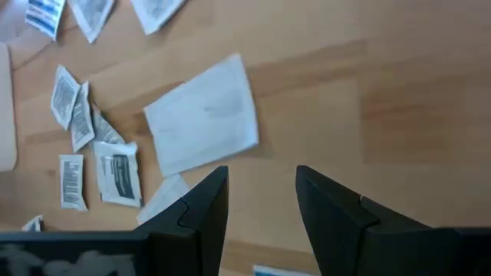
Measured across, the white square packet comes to 5cm.
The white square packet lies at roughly 15cm from the camera.
